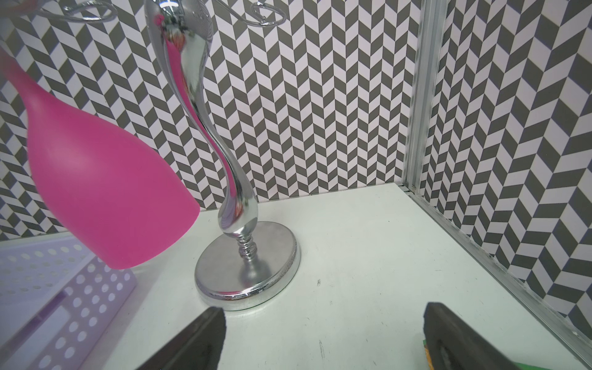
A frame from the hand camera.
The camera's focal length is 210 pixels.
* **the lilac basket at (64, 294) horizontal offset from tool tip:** 23 centimeters to the left
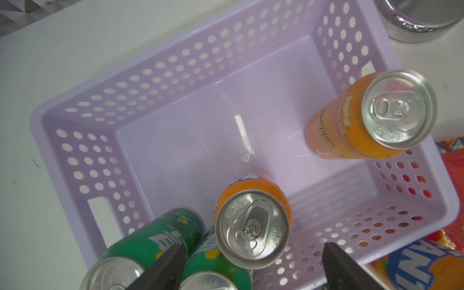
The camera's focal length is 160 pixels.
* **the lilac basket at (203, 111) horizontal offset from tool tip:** 6 centimeters to the left
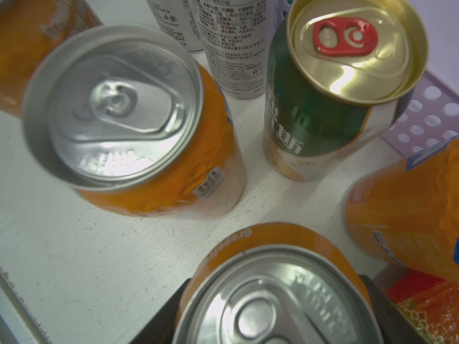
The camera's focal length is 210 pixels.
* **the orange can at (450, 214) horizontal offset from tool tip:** 7 centimeters to the right
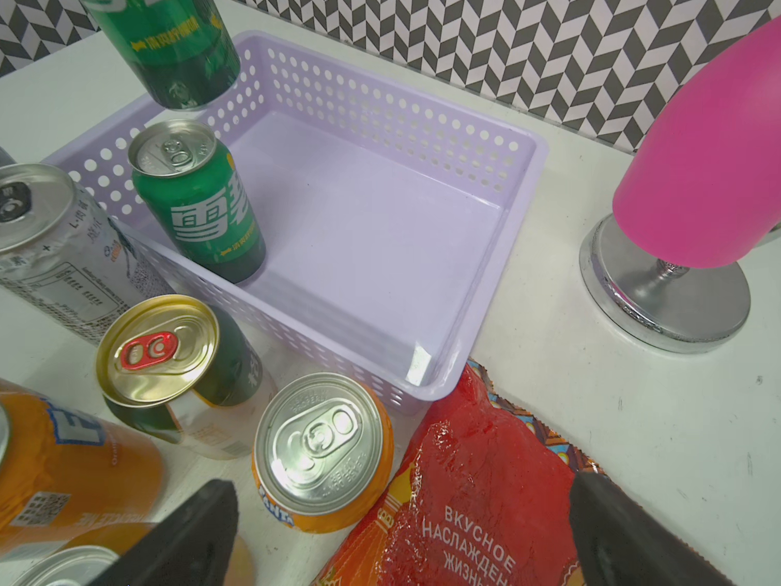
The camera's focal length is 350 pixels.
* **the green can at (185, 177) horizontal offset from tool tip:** 13 centimeters to the left
